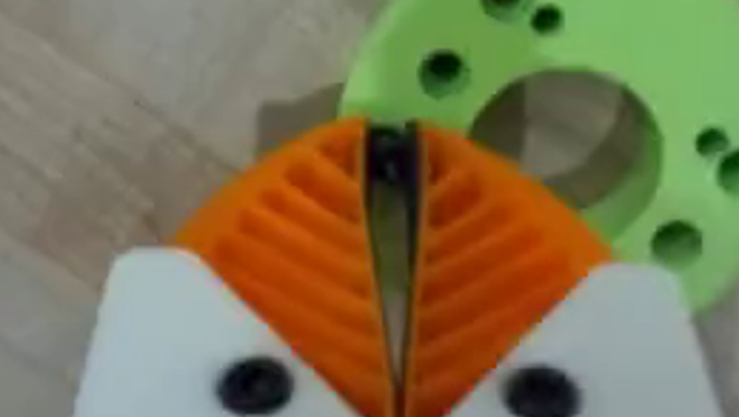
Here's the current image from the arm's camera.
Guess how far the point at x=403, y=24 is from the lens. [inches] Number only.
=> 7.8
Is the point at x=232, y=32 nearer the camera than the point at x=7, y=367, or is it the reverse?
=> point at x=232, y=32
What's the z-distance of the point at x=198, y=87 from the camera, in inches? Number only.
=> 8.8
